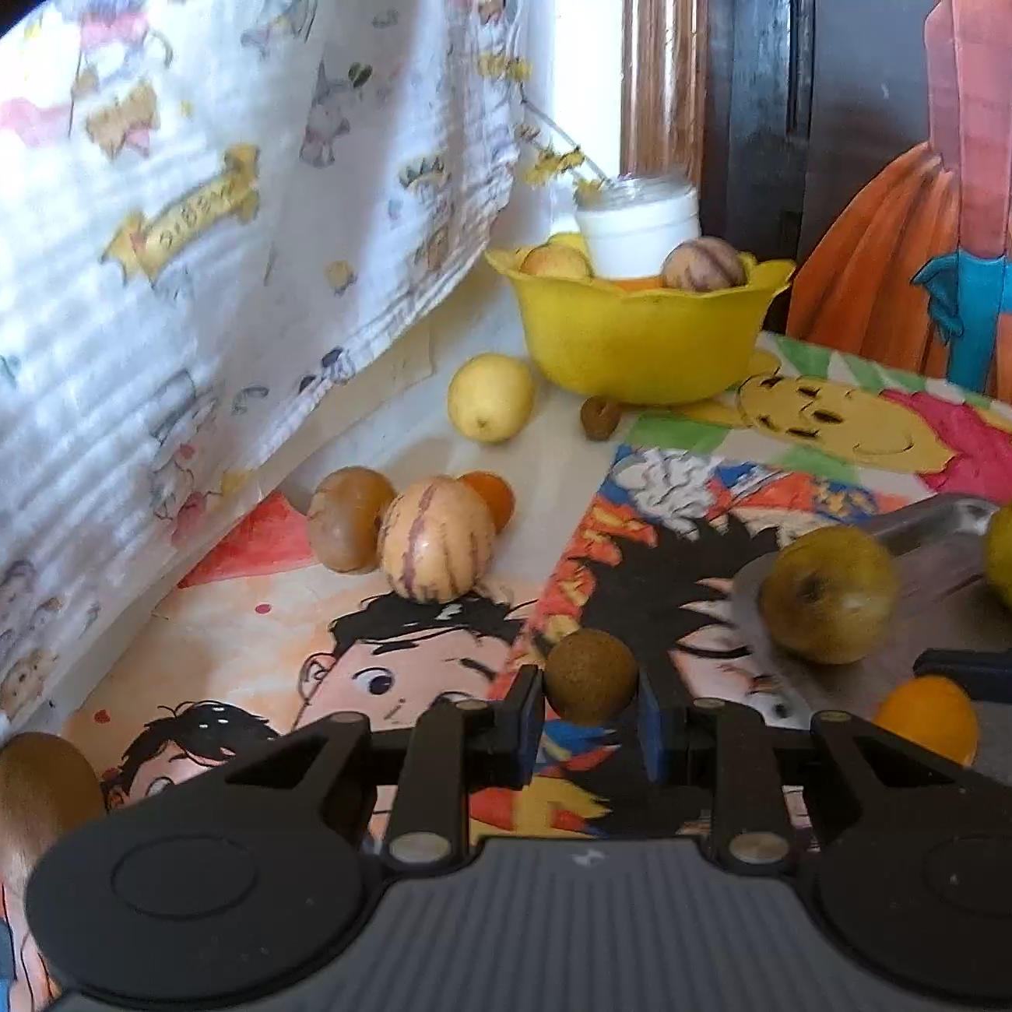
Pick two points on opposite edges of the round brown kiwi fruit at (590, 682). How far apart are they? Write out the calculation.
True size: about 2.6 cm
Edge pixels: (590, 629), (590, 725)
Size in the image = 725 - 629 = 96 px
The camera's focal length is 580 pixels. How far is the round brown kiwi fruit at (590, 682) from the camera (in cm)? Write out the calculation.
Depth = focal length * true size / size in the image = 580 * 2.6 / 96 = 15.7 cm
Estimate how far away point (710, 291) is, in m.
0.308
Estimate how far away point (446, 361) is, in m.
0.397
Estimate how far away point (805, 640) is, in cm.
19.4
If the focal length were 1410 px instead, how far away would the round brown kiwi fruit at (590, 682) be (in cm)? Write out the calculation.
Depth = focal length * true size / size in the image = 1410 * 2.6 / 96 = 38.2 cm
